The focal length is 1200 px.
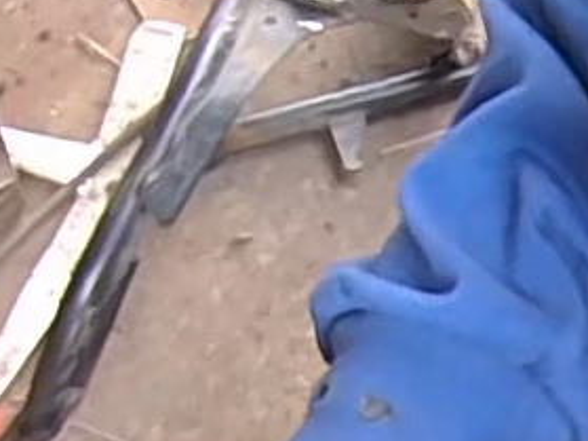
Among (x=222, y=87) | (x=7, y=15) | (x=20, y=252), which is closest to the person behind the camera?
(x=222, y=87)

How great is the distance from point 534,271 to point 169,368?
0.326 metres

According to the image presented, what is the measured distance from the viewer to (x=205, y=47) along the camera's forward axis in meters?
0.548

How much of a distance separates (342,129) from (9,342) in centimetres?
20.2

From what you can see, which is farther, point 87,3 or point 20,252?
point 87,3

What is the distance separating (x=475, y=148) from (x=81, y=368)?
0.915ft

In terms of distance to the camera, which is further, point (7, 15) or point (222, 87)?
point (7, 15)

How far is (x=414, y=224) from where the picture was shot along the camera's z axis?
0.950 ft

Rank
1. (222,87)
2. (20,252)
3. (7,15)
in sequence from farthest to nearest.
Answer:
(7,15), (20,252), (222,87)

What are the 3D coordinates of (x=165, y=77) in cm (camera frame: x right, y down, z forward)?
(-7.1, -7.9, 66.0)

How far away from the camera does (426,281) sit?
0.279 meters

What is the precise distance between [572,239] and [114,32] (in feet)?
1.462

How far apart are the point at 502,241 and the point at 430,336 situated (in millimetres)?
31

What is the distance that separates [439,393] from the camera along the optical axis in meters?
0.269

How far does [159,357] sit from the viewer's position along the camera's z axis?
58.2 cm

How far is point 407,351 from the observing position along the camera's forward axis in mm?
272

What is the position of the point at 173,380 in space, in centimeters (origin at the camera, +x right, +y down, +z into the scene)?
(-5.7, 7.5, 57.5)

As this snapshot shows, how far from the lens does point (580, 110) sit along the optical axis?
0.945ft

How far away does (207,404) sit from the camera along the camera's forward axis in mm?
565

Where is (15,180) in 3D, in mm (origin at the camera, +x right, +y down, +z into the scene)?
(-145, -21, 622)

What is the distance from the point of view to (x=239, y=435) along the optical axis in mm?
560
